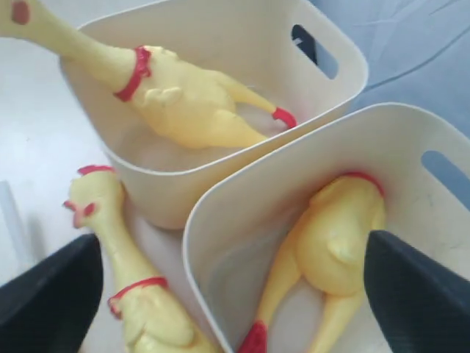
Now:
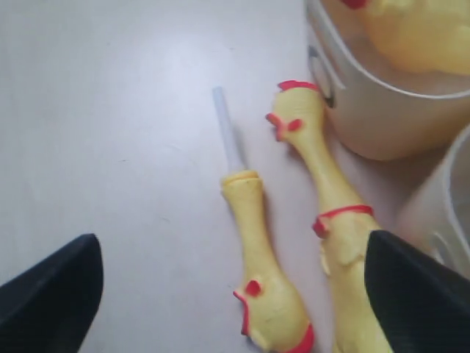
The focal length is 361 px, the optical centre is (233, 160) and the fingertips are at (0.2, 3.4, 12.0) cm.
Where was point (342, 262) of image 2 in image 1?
[129, 341]
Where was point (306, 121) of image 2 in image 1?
[101, 204]
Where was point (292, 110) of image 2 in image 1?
[88, 195]
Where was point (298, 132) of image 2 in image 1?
[93, 215]
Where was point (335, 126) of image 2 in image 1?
[134, 203]
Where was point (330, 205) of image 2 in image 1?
[122, 285]
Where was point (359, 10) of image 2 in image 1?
[128, 103]
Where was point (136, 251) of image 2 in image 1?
out of view
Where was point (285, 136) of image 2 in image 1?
[81, 222]
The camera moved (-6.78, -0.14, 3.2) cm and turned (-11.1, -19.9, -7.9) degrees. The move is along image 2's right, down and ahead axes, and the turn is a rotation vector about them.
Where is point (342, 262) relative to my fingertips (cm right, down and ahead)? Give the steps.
Match in image 1: (129, 341)
Lens distortion: small
With the camera's turn undone = (129, 341) rotated by (11.1, 19.9, 7.9) degrees = (243, 248)
Parallax in x = 243 - 342 = -99 px
Pixels from centre = 243 - 233 = 10 px
Depth = (focal length * move right - pixels from centre * move ahead) / parallax = (361 * (-6.78) - 10 * 3.2) / (-99) = (-2447.58 - 32) / (-99) = -2479.58 / (-99) = 25.0 cm
Right of the camera = (x - centre x) * depth / focal length = (342 - 233) * 25.0 / 361 = 7.5 cm
Down from the camera = (y - centre y) * depth / focal length = (262 - 160) * 25.0 / 361 = 7.1 cm
Offset = (right, down, depth) - fingertips = (7.5, 7.1, 25.0) - (0.2, 3.4, 12.0) = (7.3, 3.7, 13.0) cm
If I closed now, would that point be between the fingertips? no
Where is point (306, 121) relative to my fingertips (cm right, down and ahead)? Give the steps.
Match in image 1: (101, 204)
Lens distortion: small
With the camera's turn undone = (101, 204) rotated by (11.1, 19.9, 7.9) degrees = (232, 124)
Parallax in x = 232 - 306 = -74 px
Pixels from centre = 232 - 233 = -1 px
Depth = (focal length * move right - pixels from centre * move ahead) / parallax = (361 * (-6.78) - (-1) * 3.2) / (-74) = (-2447.58 - (-3.2)) / (-74) = -2444.38 / (-74) = 33.0 cm
Right of the camera = (x - centre x) * depth / focal length = (306 - 233) * 33.0 / 361 = 6.7 cm
Down from the camera = (y - centre y) * depth / focal length = (121 - 160) * 33.0 / 361 = -3.6 cm
Offset = (right, down, depth) - fingertips = (6.7, -3.6, 33.0) - (0.2, 3.4, 12.0) = (6.5, -7.0, 21.0) cm
If I closed now, would that point be between the fingertips? no
